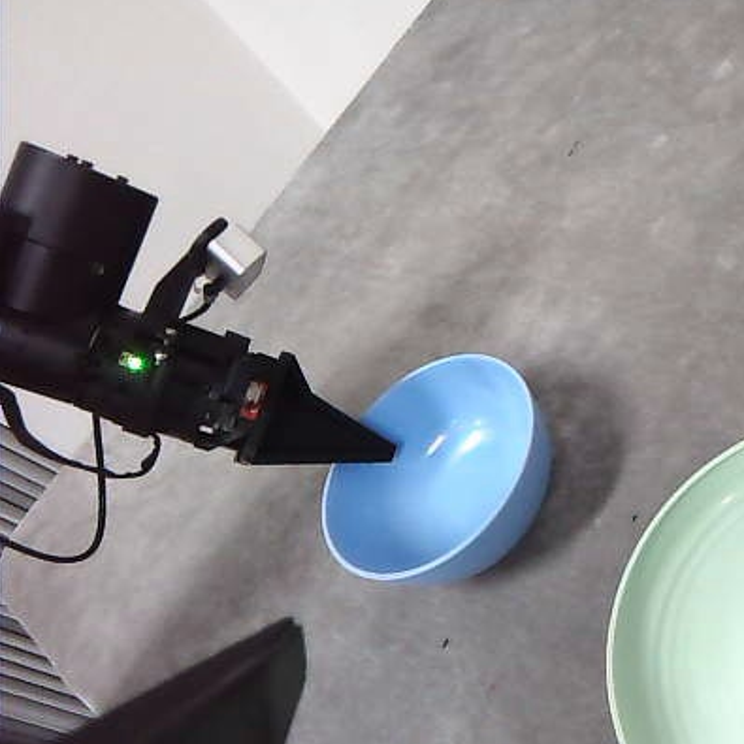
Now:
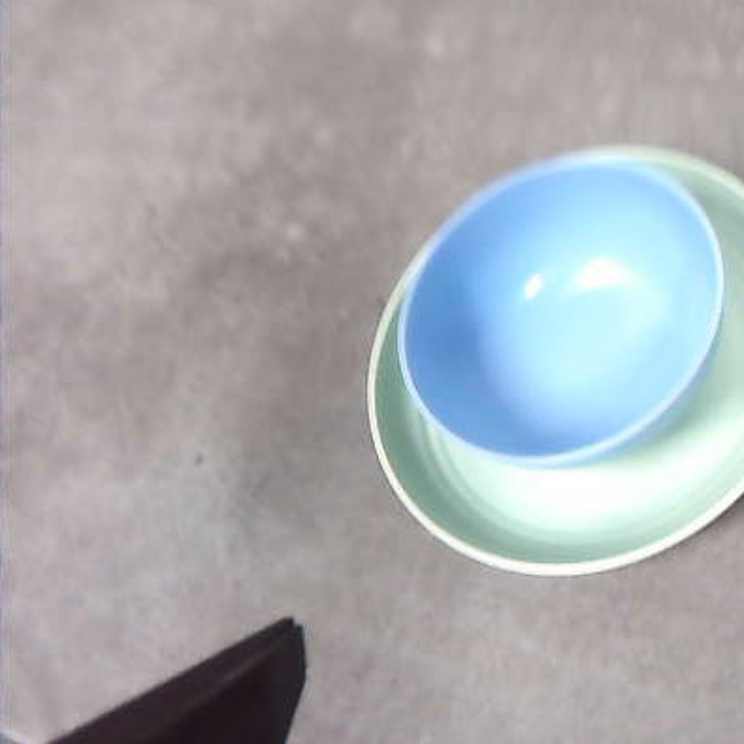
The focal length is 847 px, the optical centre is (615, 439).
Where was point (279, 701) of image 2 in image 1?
on the gripper
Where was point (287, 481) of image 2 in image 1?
[517, 688]
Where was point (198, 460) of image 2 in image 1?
[444, 643]
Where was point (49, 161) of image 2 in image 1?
[375, 325]
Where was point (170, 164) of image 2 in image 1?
[472, 346]
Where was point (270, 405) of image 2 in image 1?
[515, 604]
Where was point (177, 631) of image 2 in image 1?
out of view
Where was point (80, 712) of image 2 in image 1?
out of view
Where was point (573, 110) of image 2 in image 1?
out of view
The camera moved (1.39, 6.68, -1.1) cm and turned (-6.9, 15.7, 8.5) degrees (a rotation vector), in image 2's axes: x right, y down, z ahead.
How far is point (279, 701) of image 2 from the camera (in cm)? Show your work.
Match in image 1: it moves with the camera, so can't triangulate
Estimated depth: about 11.6 cm
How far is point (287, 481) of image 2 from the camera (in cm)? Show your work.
Match in image 1: (517, 688)
Lens distortion: small
Corrected for the turn = (517, 688) rotated by (6.9, -15.7, -8.5) degrees = (308, 623)
Disparity in y = 623 - 481 = 142 px
Pixels from centre = 623 - 439 = 184 px
Depth = (focal length * move down - pixels from centre * move ahead) / disparity = (847 * 6.68 - 184 * (-1.1)) / 142 = (5657.96 - (-202.4)) / 142 = 5860.36 / 142 = 41.3 cm
